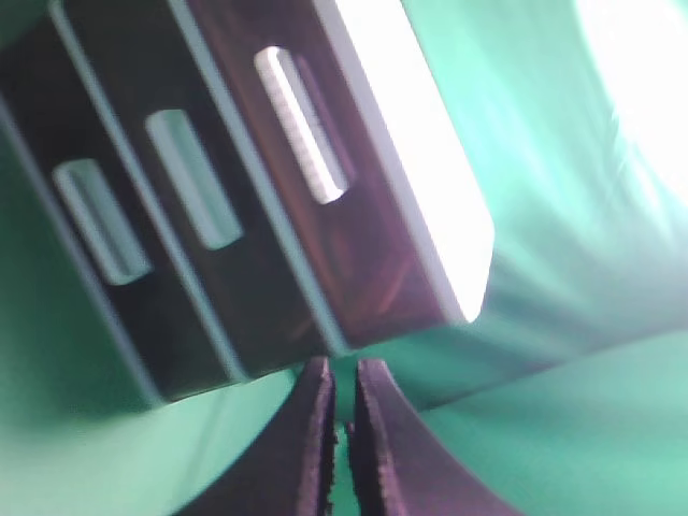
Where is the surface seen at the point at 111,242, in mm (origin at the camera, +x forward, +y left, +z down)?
(395, 175, 3)

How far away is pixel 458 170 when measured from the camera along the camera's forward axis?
0.476 meters

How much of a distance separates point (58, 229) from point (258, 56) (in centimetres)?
23.0

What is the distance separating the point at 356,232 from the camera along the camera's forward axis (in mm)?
356

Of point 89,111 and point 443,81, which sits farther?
point 443,81

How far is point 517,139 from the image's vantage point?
0.500 meters

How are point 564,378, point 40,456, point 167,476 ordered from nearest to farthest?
point 40,456, point 167,476, point 564,378

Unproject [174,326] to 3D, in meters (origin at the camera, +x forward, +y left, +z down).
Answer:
(0.426, 0.138, 0.071)

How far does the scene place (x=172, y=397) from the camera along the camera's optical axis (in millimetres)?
448

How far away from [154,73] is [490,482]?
41.9 centimetres

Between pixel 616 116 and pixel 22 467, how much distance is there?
53.1 cm

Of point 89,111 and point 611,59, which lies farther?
point 611,59

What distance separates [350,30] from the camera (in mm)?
327

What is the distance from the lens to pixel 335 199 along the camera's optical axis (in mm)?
354

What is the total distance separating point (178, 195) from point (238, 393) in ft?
0.822

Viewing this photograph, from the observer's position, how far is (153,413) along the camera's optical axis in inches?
17.67

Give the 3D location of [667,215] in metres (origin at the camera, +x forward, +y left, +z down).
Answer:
(0.476, -0.287, -0.021)

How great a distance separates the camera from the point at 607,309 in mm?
509

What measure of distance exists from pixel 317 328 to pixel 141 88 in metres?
0.213

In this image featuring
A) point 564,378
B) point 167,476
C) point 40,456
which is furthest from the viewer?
point 564,378

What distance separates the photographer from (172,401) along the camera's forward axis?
0.452m

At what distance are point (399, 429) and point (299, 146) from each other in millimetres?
267
